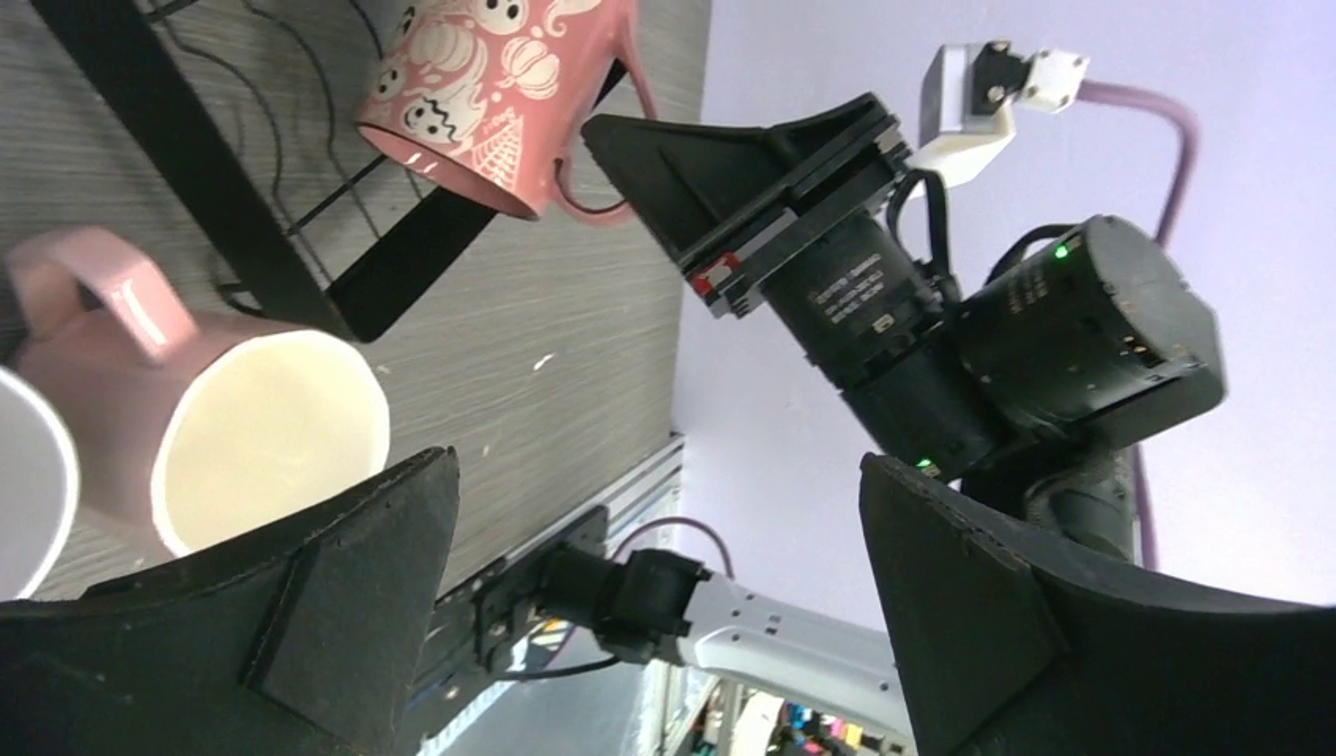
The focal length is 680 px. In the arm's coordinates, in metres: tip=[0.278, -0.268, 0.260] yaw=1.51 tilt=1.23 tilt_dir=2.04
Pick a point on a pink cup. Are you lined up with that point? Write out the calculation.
Pink cup: pixel (493, 70)
Where the gripper would land if lowered straight down: (16, 336)
Gap right in the image ~ 0.122 m
Gap up in the image ~ 0.088 m
Image right, in the arm's axes = (cos(yaw), sin(yaw)) = (cos(1.51), sin(1.51)) = (0.061, 0.998)
Image up, in the arm's axes = (-sin(yaw), cos(yaw)) = (-0.998, 0.061)
Move = gap right * image right + gap up * image up = 0.122 * (0.061, 0.998) + 0.088 * (-0.998, 0.061) = (-0.080, 0.127) m
Goal = tip + move = (0.278, -0.268) + (-0.080, 0.127) = (0.198, -0.141) m
Distance to move = sqrt((-0.080)**2 + 0.127**2) = 0.150 m
Lined up (within 0.02 m)? 0.150 >= 0.02, so no
